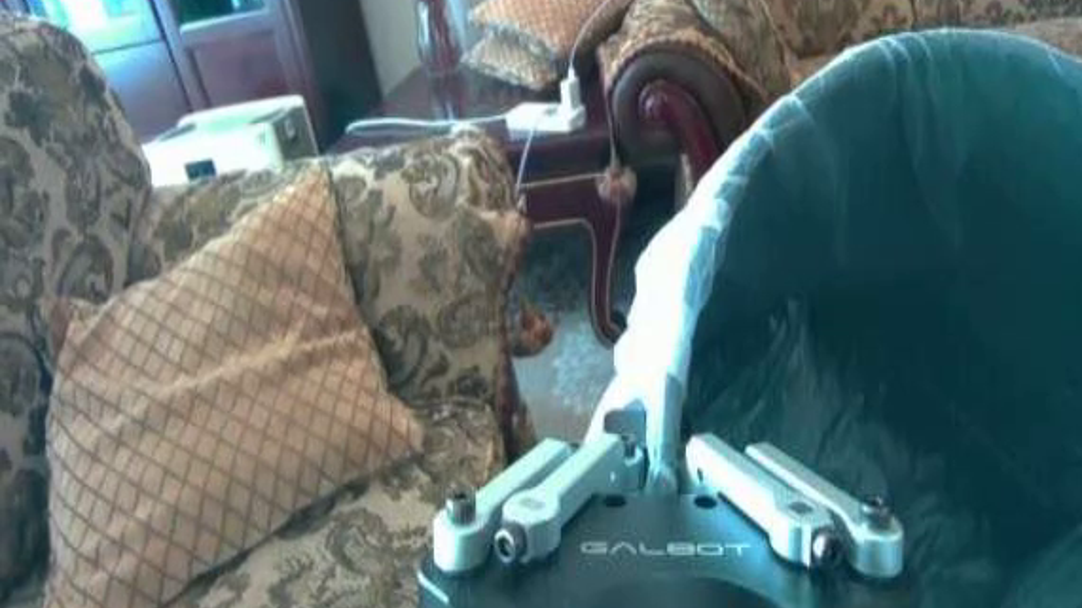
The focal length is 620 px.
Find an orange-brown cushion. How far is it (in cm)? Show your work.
Position in the image: (220, 398)
Edges: (115, 297), (244, 550)
Apparent span = sqrt((244 - 115)**2 + (550 - 297)**2) = 284 px
Actual span ~ 39.1 cm
Distance from the camera = focal length * actual span / apparent span = 620 * 39.1 / 284 = 85.4 cm
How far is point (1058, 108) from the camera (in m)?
0.195
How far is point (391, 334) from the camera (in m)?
0.961
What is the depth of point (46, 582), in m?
0.724
